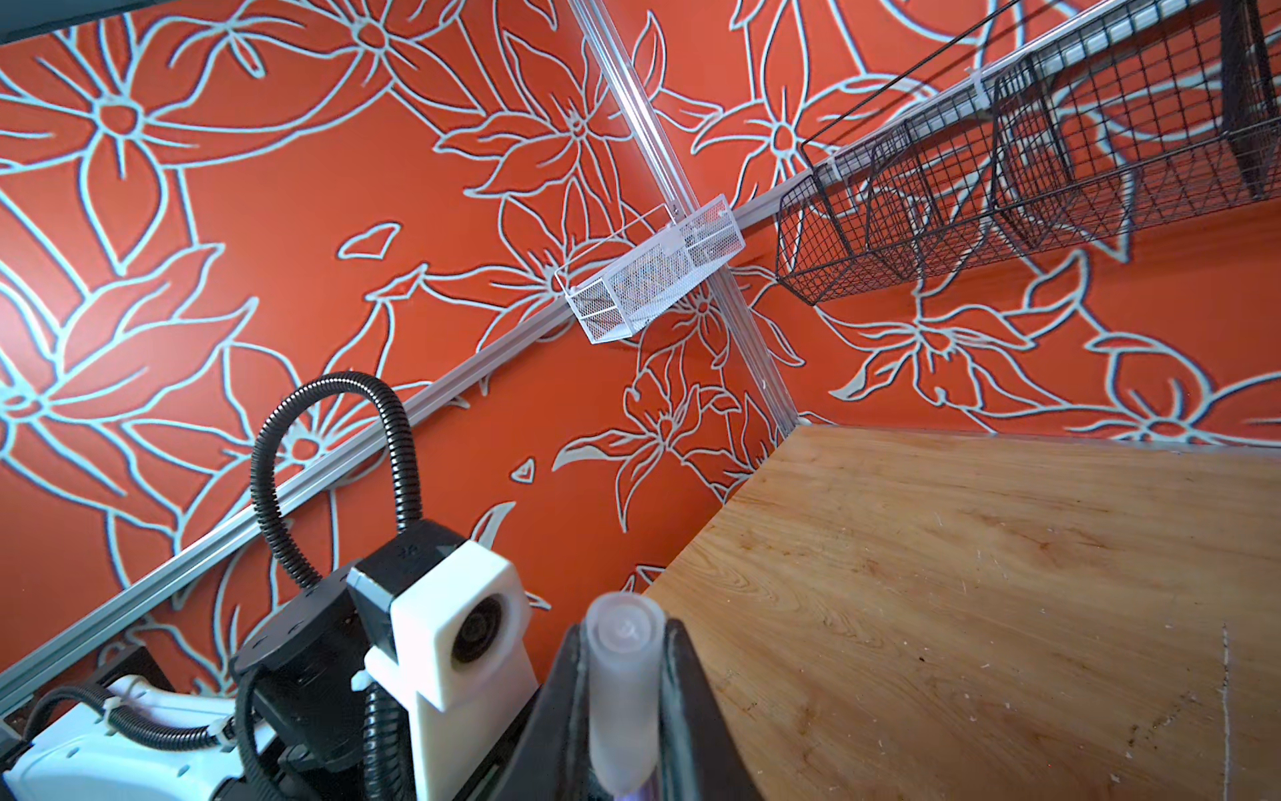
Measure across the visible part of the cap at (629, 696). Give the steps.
True span: about 1.1 cm
Edges: (588, 694), (658, 698)
Span in pixels = sqrt((658 - 588)^2 + (698 - 694)^2) = 70 px
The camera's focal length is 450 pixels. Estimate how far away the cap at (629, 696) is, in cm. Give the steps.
Depth = focal length * true span / span in pixels = 450 * 1.1 / 70 = 7.1 cm
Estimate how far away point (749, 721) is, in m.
0.46
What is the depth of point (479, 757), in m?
0.16
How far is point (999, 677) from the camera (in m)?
0.38
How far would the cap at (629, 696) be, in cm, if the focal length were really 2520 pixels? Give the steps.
Depth = focal length * true span / span in pixels = 2520 * 1.1 / 70 = 39.6 cm
